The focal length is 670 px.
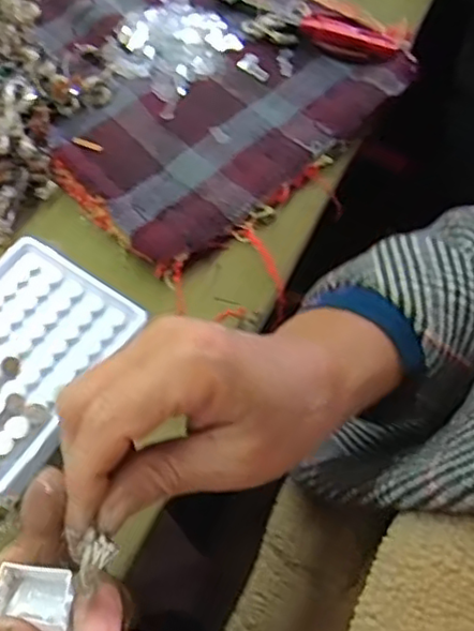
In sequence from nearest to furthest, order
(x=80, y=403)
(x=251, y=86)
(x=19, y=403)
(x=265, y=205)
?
(x=80, y=403), (x=19, y=403), (x=265, y=205), (x=251, y=86)

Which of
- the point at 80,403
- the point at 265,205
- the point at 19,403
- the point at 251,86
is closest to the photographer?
the point at 80,403

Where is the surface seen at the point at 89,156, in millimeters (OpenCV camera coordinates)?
(-107, -115, 468)

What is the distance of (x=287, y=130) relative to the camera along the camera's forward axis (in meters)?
0.52

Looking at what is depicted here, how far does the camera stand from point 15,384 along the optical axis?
35.9cm

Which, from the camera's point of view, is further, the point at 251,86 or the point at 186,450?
the point at 251,86

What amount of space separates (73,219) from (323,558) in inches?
10.34

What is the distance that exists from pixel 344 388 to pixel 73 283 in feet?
0.59

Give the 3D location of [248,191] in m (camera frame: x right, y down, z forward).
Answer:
(0.006, -0.089, 0.480)

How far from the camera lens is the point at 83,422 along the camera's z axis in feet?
0.79

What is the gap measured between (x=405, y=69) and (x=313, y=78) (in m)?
0.09

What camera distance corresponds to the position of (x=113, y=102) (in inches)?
19.53

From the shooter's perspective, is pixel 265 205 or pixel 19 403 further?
pixel 265 205

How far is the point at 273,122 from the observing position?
1.724ft

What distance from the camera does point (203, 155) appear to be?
0.49 metres

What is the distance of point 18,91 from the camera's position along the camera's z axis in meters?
0.42

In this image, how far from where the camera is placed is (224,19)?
0.57 meters

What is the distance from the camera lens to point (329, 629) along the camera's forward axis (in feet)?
1.23

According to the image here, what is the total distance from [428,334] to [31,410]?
0.20 meters

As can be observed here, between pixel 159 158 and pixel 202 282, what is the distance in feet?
0.34

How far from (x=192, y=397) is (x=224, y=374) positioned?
0.01 m

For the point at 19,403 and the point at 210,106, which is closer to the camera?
the point at 19,403

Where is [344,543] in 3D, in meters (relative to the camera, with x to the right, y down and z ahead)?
(0.055, 0.121, 0.398)
